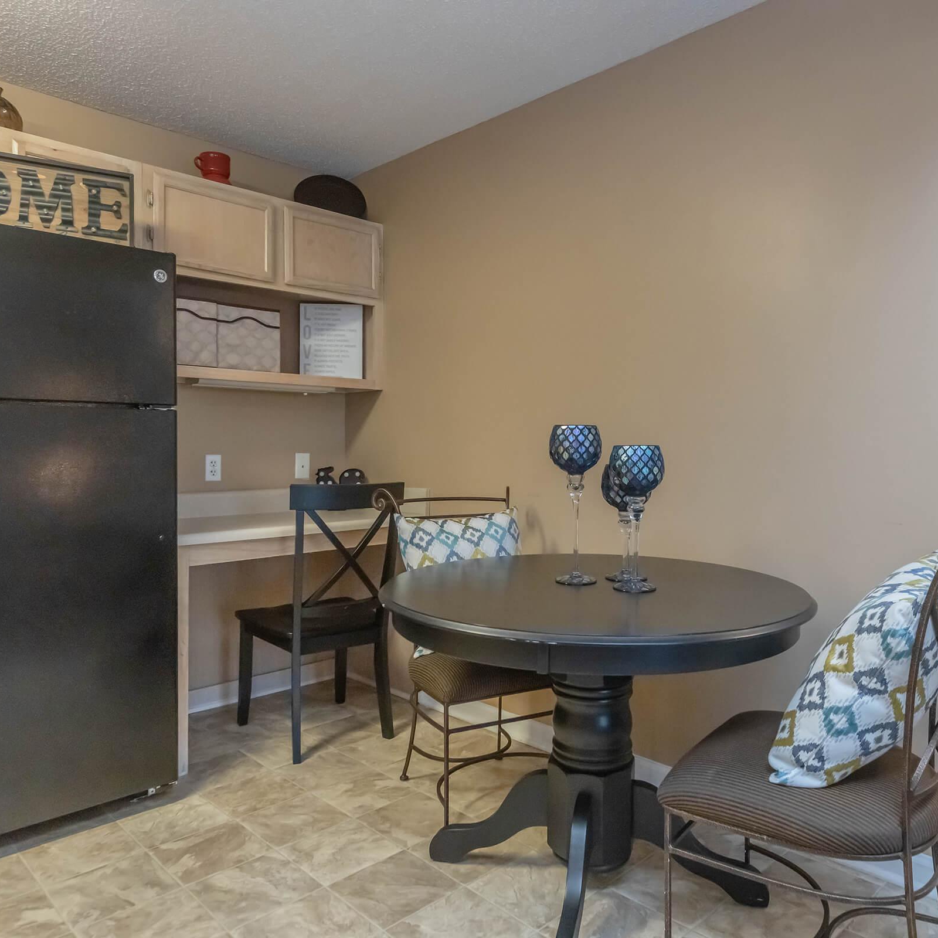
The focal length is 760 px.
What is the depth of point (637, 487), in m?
1.784
